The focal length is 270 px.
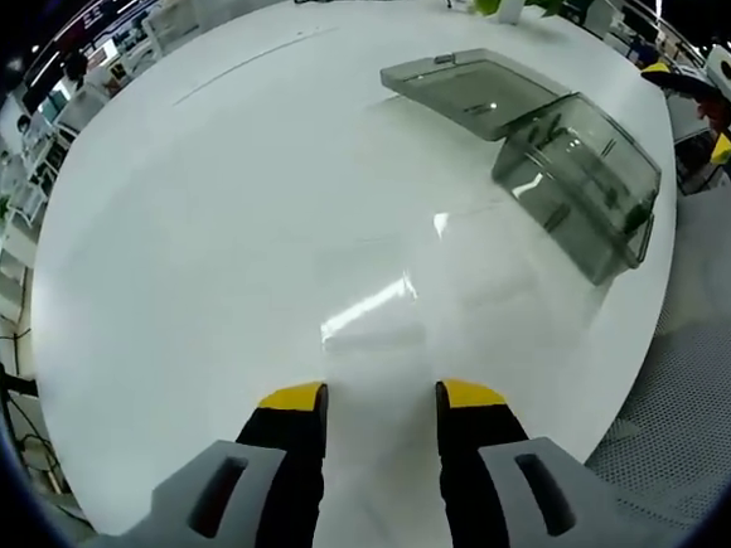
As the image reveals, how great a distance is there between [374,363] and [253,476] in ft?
0.282

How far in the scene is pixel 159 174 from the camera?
0.631 ft

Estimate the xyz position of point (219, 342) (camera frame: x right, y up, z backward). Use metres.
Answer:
(-0.085, -0.040, -0.134)

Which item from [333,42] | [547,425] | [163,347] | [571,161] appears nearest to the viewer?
[547,425]

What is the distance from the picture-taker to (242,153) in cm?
18.7

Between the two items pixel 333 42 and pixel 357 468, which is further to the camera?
pixel 333 42

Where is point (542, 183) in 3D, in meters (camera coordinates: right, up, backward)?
(0.132, 0.068, -0.159)

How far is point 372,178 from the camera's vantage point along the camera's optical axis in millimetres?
167

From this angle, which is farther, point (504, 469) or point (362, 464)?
point (362, 464)

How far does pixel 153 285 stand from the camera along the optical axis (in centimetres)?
15.0

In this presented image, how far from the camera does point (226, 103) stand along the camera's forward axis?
0.224 m

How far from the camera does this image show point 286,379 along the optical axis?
0.414 feet

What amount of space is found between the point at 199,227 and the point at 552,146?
0.298 metres

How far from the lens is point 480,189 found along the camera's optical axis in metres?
0.160

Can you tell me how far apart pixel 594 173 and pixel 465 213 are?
0.518 feet

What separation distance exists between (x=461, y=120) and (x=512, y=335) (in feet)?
0.446

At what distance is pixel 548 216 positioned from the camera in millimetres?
148

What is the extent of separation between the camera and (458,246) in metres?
0.147

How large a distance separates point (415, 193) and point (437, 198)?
0.049ft

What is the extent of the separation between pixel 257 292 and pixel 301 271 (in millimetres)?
29

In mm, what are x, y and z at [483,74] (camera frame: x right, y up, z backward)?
(112, 193, -185)

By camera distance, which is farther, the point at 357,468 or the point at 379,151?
the point at 379,151

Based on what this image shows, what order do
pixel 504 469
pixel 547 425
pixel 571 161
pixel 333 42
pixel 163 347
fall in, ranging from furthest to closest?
pixel 333 42 → pixel 571 161 → pixel 163 347 → pixel 547 425 → pixel 504 469
